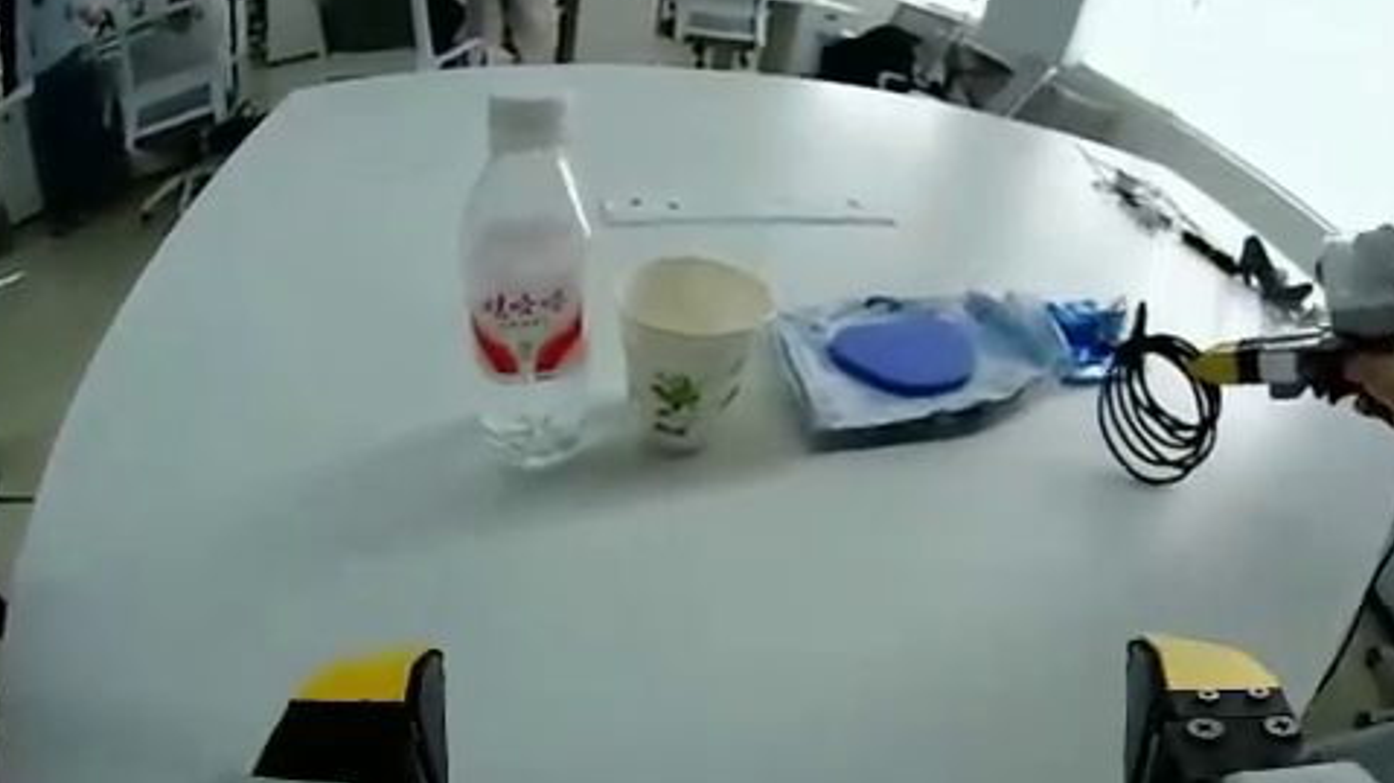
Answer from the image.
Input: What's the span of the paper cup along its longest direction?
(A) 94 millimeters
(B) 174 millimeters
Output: (A)
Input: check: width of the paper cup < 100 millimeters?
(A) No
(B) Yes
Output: (B)
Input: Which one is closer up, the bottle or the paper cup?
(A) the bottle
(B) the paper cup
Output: (A)
